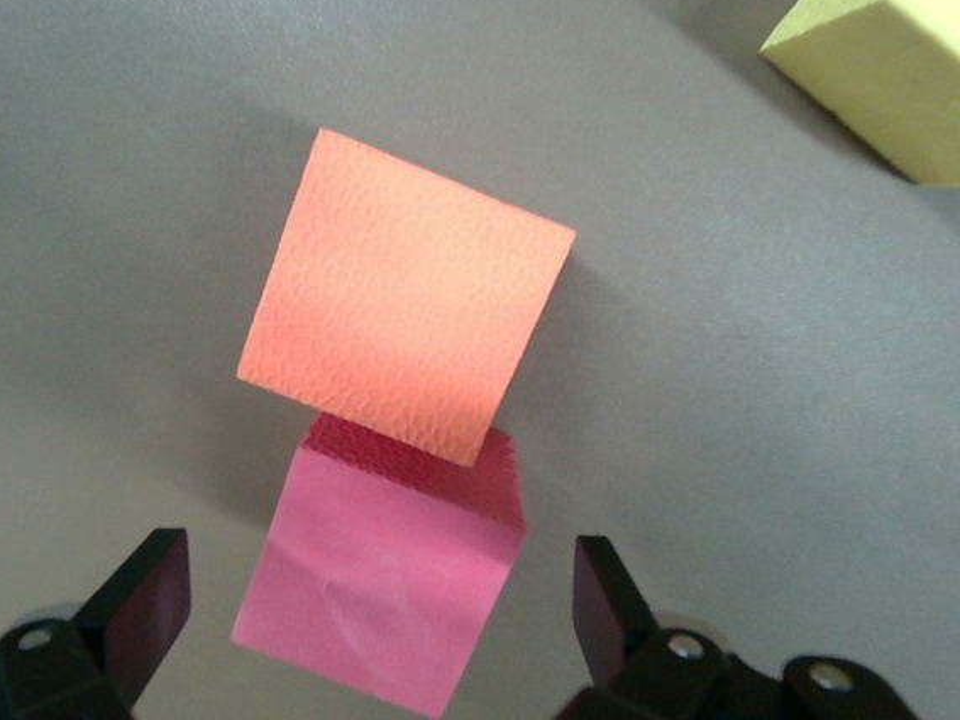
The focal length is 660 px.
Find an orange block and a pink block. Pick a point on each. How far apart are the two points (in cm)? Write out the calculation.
Orange block: at (408, 287), depth ≈ 14.5 cm
Pink block: at (393, 541), depth ≈ 16.1 cm
Difference across the image ≈ 6.2 cm
Depth difference = 16.1 - 14.5 = 1.6 cm
Total distance = √(difference across the image² + depth difference²) = √(6.2² + 1.6²) = 6.4 cm
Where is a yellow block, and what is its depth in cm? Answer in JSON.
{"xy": [867, 41], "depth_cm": 14.9}
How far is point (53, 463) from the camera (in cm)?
22.7
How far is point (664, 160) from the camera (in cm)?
19.5
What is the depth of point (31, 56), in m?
0.20
